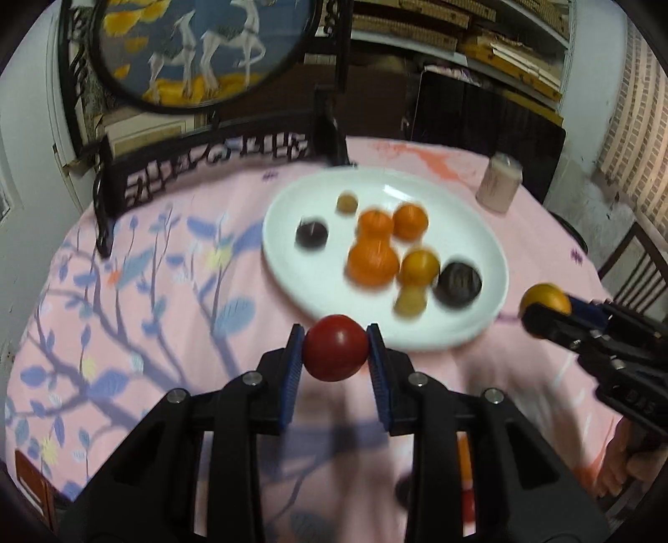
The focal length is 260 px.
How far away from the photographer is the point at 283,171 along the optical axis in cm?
37.2

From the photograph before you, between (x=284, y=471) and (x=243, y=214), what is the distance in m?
0.268

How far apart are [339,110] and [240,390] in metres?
1.083

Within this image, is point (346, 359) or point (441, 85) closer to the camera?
point (346, 359)

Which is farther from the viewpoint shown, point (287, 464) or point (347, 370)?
point (287, 464)

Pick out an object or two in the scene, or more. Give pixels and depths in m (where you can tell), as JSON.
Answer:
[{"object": "round deer screen", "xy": [201, 46]}, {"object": "pale can", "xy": [499, 184], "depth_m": 0.331}, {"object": "white plate", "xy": [291, 201], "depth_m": 0.274}, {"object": "pink tablecloth", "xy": [166, 300], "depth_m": 0.199}]

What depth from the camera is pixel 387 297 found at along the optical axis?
0.221 metres

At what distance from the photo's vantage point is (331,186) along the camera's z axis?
31.1 cm

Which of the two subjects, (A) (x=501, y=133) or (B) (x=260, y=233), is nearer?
(B) (x=260, y=233)

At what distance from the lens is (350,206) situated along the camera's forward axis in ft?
0.947

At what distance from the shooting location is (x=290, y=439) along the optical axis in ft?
0.452

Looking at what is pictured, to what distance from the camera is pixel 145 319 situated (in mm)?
183

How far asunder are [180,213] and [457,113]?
108.4 cm

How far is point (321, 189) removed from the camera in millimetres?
303

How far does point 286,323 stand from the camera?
0.199 m

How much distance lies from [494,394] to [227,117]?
1.139 meters

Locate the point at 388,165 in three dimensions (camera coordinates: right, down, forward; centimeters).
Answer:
(9.7, -17.7, 42.5)

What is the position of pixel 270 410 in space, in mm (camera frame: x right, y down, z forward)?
(-19, 44, 67)
